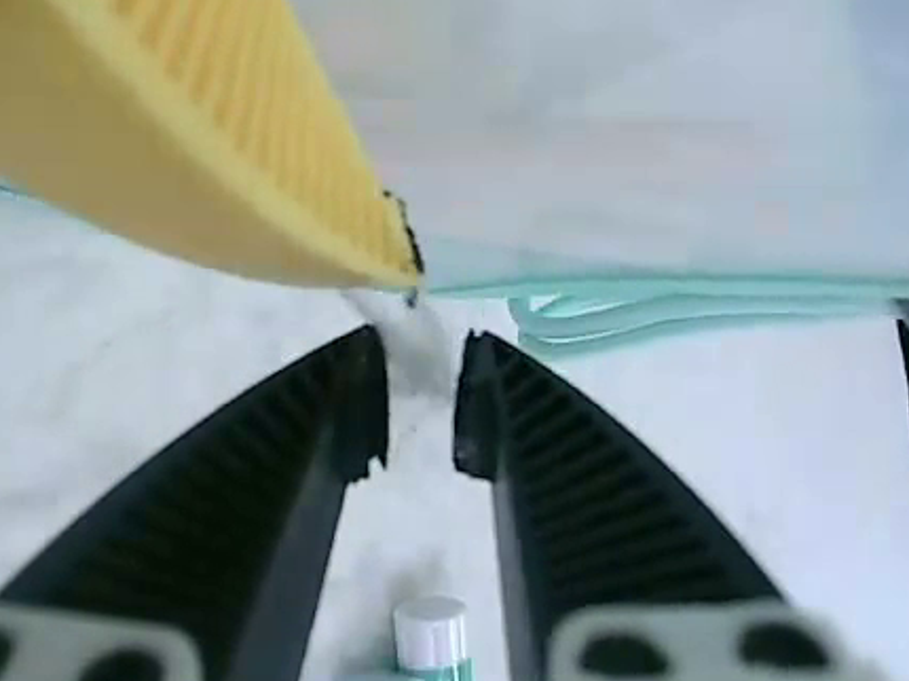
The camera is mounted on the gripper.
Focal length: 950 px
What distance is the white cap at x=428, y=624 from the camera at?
Approx. 24.9 cm.
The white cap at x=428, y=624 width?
Approx. 1.8 cm.
